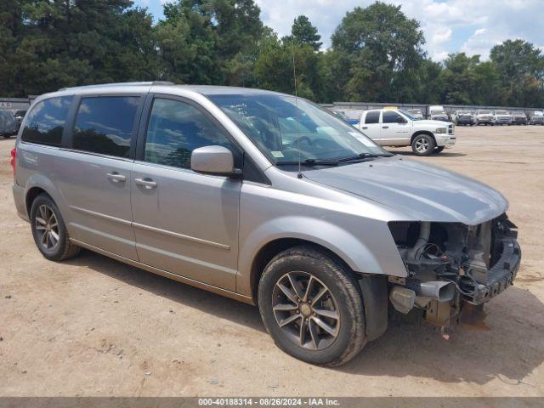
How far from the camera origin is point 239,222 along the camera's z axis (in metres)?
3.39

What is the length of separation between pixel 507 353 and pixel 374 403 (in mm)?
1209

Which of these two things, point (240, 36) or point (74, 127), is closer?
point (74, 127)

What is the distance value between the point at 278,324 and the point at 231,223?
765mm

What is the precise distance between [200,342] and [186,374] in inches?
16.1

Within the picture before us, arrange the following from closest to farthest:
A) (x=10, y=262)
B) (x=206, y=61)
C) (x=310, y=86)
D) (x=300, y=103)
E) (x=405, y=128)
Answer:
(x=300, y=103) < (x=10, y=262) < (x=405, y=128) < (x=206, y=61) < (x=310, y=86)

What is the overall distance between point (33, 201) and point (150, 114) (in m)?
2.14

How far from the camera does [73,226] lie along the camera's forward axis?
474cm

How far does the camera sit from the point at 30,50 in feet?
129

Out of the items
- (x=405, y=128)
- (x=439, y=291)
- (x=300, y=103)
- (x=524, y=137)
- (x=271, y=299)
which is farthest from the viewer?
(x=524, y=137)

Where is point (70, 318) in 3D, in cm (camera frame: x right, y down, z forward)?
(-162, 92, 390)

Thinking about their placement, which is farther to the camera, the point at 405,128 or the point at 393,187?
the point at 405,128

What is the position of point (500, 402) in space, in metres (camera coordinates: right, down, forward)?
(1.33, 1.15, 2.83)

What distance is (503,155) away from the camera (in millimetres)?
17500

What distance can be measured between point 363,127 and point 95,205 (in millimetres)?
15667

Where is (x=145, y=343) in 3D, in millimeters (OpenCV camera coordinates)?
(-909, 1007, 3504)

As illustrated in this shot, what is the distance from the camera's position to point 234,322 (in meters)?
3.84

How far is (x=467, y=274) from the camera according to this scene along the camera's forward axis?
293cm

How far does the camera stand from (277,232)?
3180 millimetres

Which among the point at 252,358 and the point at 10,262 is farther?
the point at 10,262

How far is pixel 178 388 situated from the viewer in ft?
9.73

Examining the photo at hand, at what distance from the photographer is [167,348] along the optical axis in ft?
11.3

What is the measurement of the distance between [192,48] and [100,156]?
171 ft
